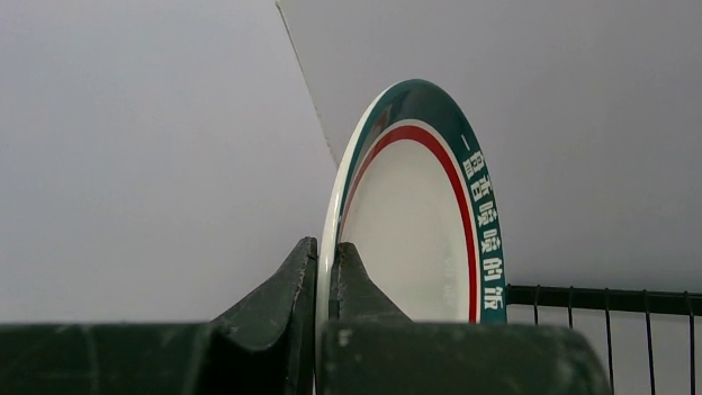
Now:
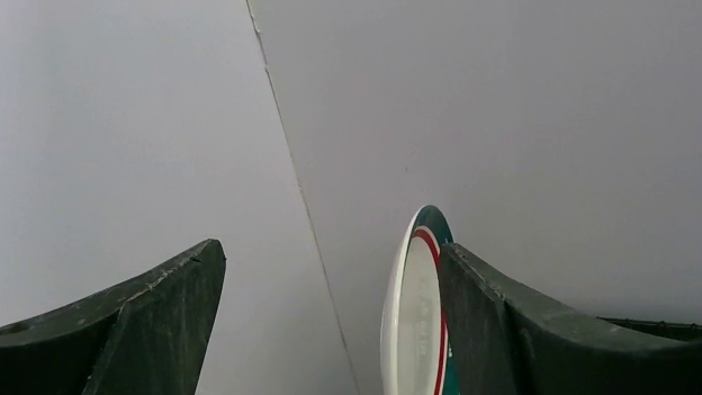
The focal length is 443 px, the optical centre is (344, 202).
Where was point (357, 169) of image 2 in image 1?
hidden
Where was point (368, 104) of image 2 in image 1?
[402, 30]
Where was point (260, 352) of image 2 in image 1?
hidden
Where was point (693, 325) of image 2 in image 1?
out of view
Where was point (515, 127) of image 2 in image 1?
[605, 36]
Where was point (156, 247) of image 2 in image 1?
[133, 215]
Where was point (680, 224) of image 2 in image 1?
out of view
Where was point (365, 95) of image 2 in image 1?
[397, 18]
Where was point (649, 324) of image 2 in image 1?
out of view
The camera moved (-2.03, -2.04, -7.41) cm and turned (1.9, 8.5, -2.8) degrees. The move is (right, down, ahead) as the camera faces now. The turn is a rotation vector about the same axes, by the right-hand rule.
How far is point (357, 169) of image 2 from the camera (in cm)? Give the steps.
In image 1: hidden, so can't triangulate
Depth by eye: about 40.2 cm
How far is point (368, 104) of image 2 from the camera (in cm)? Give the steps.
In image 1: (402, 30)
Lens distortion: small
Without the rotation = (402, 30) rotated by (-1.9, -8.5, 2.8) degrees = (343, 50)
Parallax in y = 50 - 104 = -54 px
Pixels from centre = 50 - 202 = -152 px
Depth = (focal length * move down - pixels from centre * move ahead) / parallax = (443 * (-2.04) - (-152) * (-7.41)) / (-54) = (-903.72 - 1126.32) / (-54) = -2030.04 / (-54) = 37.6 cm
